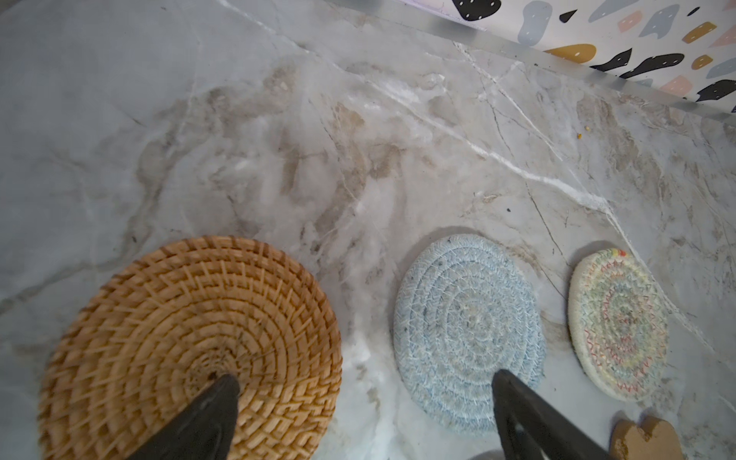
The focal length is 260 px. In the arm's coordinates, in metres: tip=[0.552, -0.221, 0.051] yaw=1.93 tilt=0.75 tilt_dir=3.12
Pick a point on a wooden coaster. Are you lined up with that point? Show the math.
Wooden coaster: pixel (650, 441)
Spot straight below the gripper: (339, 371)
Offset right in the image ≈ 0.229 m
Offset up in the image ≈ -0.060 m
Image right, in the arm's axes = (cos(yaw), sin(yaw)) = (cos(1.93), sin(1.93)) = (-0.352, 0.936)
Image up, in the arm's axes = (-sin(yaw), cos(yaw)) = (-0.936, -0.352)
Move = offset right * image right + offset up * image up = 0.229 * (-0.352, 0.936) + (-0.060) * (-0.936, -0.352) = (-0.024, 0.235) m
New position = tip + move = (0.552, -0.221) + (-0.024, 0.235) = (0.528, 0.014) m
Length of the move = sqrt((-0.024)^2 + 0.235^2) = 0.236 m
Lined up (within 0.02 m)? 0.236 >= 0.02, so no
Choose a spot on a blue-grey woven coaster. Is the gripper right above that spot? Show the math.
Blue-grey woven coaster: pixel (466, 320)
Spot straight below the gripper: (339, 371)
Offset right in the image ≈ 0.078 m
Offset up in the image ≈ 0.020 m
Image right, in the arm's axes = (cos(yaw), sin(yaw)) = (cos(1.93), sin(1.93)) = (-0.352, 0.936)
Image up, in the arm's axes = (-sin(yaw), cos(yaw)) = (-0.936, -0.352)
Move = offset right * image right + offset up * image up = 0.078 * (-0.352, 0.936) + 0.020 * (-0.936, -0.352) = (-0.046, 0.066) m
New position = tip + move = (0.552, -0.221) + (-0.046, 0.066) = (0.506, -0.155) m
Length of the move = sqrt((-0.046)^2 + 0.066^2) = 0.080 m
Lined up (within 0.02 m)? 0.080 >= 0.02, so no
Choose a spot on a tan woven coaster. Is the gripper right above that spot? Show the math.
Tan woven coaster: pixel (216, 307)
Spot straight below the gripper: (339, 371)
Offset right in the image ≈ -0.055 m
Offset up in the image ≈ 0.028 m
Image right, in the arm's axes = (cos(yaw), sin(yaw)) = (cos(1.93), sin(1.93)) = (-0.352, 0.936)
Image up, in the arm's axes = (-sin(yaw), cos(yaw)) = (-0.936, -0.352)
Move = offset right * image right + offset up * image up = -0.055 * (-0.352, 0.936) + 0.028 * (-0.936, -0.352) = (-0.007, -0.061) m
New position = tip + move = (0.552, -0.221) + (-0.007, -0.061) = (0.545, -0.282) m
Length of the move = sqrt((-0.007)^2 + (-0.061)^2) = 0.061 m
Lined up (within 0.02 m)? 0.061 >= 0.02, so no
